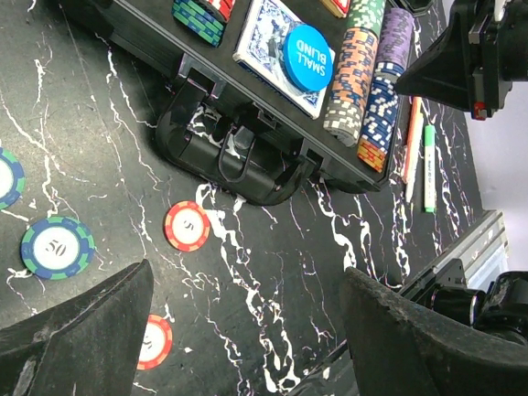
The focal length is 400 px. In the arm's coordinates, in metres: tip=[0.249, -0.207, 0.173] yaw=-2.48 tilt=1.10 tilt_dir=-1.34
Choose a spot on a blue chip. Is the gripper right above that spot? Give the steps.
Blue chip: pixel (308, 59)
Where the gripper would land: (97, 260)
Gap right in the image ≈ 0.126 m
Gap up in the image ≈ 0.153 m
Image right, in the arm's axes = (cos(yaw), sin(yaw)) = (cos(-2.48), sin(-2.48)) = (-0.789, -0.614)
Image up, in the arm's axes = (-sin(yaw), cos(yaw)) = (0.614, -0.789)
Move = gap right × image right + gap up × image up = 0.126 × (-0.789, -0.614) + 0.153 × (0.614, -0.789) = (-0.005, -0.198) m
Goal = tip + move = (0.249, -0.207) + (-0.005, -0.198) = (0.244, -0.405) m
Length of the move = √((-0.005)² + (-0.198)²) = 0.198 m
Lined up (within 0.02 m)? 0.198 ≥ 0.02, so no
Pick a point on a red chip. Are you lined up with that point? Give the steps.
Red chip: pixel (157, 336)
Where the gripper would land: (97, 260)
Gap right in the image ≈ 0.045 m
Gap up in the image ≈ -0.056 m
Image right, in the arm's axes = (cos(yaw), sin(yaw)) = (cos(-2.48), sin(-2.48)) = (-0.789, -0.614)
Image up, in the arm's axes = (-sin(yaw), cos(yaw)) = (0.614, -0.789)
Move = gap right × image right + gap up × image up = 0.045 × (-0.789, -0.614) + (-0.056) × (0.614, -0.789) = (-0.070, 0.017) m
Goal = tip + move = (0.249, -0.207) + (-0.070, 0.017) = (0.179, -0.190) m
Length of the move = √((-0.070)² + 0.017²) = 0.072 m
Lined up (within 0.02 m)? 0.072 ≥ 0.02, so no
